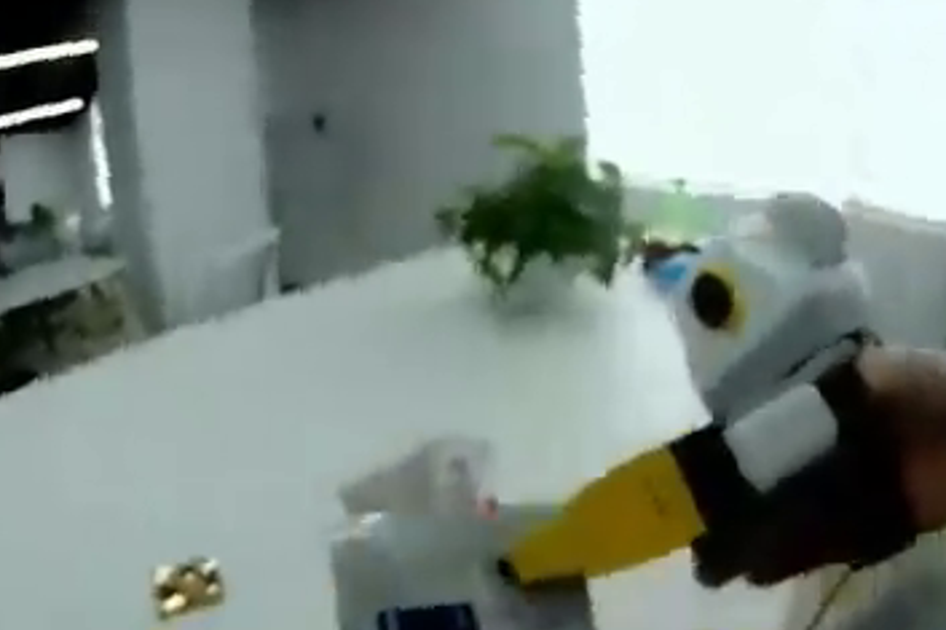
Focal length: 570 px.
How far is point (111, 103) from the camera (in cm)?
239.2
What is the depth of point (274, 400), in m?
0.79
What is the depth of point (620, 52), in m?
2.13
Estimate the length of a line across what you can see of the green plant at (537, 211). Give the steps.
True size: about 36.2 cm
Edge pixels: (437, 219), (622, 205)
Apparent size = sqrt((622 - 437)^2 + (219 - 205)^2) = 186 px
